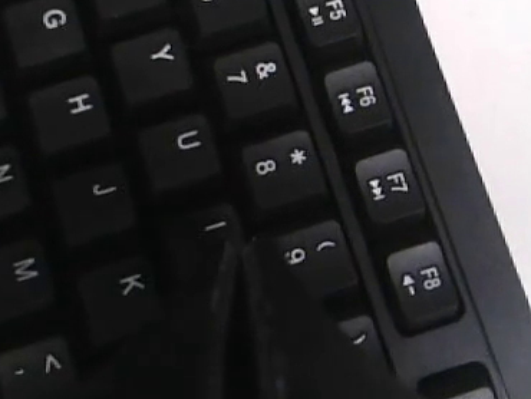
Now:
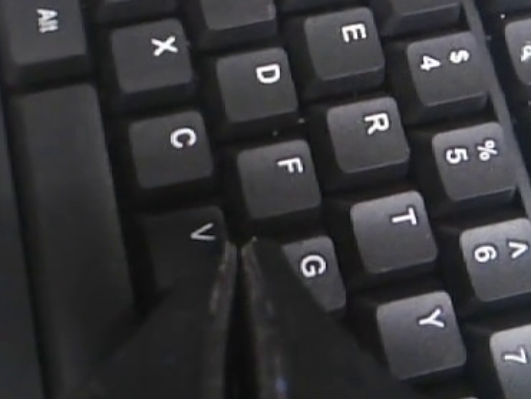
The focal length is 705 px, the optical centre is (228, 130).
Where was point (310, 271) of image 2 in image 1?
[52, 23]
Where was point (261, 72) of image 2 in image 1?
out of view
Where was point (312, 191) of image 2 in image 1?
out of view
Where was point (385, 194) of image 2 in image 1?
out of view
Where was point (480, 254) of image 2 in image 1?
out of view
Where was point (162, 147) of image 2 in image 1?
out of view
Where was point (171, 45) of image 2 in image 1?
out of view
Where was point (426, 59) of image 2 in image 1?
out of view
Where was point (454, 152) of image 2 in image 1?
out of view
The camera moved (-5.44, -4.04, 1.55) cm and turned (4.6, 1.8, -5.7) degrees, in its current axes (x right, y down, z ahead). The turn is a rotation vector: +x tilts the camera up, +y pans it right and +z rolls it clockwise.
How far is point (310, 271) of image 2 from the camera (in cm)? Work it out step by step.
In image 1: (52, 23)
Lens distortion: small
Without the rotation = (52, 23) rotated by (-4.6, -1.8, 5.7) degrees = (39, 62)
Parallax in x = 39 - 310 = -271 px
Pixels from centre = 39 - 228 = -189 px
Depth = (focal length · move right - pixels from centre · move ahead) / parallax = (705 · (-5.44) - (-189) · 1.55) / (-271) = (-3835.2 - (-292.95)) / (-271) = -3542.25 / (-271) = 13.1 cm
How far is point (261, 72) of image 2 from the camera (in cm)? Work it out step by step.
In image 1: out of view, so can't triangulate
Depth by eye ≈ 13.9 cm
